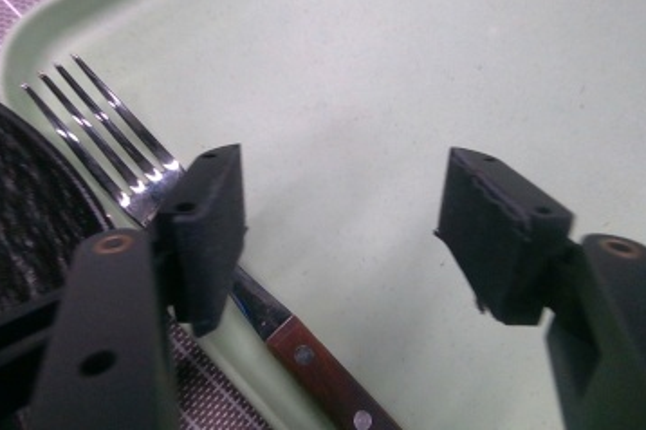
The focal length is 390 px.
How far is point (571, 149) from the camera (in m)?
0.168
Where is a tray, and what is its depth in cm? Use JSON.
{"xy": [352, 84], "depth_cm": 15.5}
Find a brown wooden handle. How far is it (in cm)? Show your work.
Position in the image: (347, 403)
Opposite edges: (316, 399), (347, 370)
Size in pixels = √((347 - 316)² + (399 - 370)²) = 42 px
Real size ≈ 1.3 cm
Distance from the camera = focal length · real size / size in pixels = 390 · 1.3 / 42 = 12.1 cm
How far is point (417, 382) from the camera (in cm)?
13.4
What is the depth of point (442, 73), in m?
0.164
